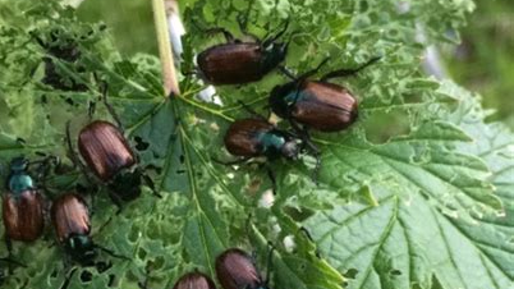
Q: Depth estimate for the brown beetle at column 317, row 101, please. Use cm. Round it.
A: 18 centimetres
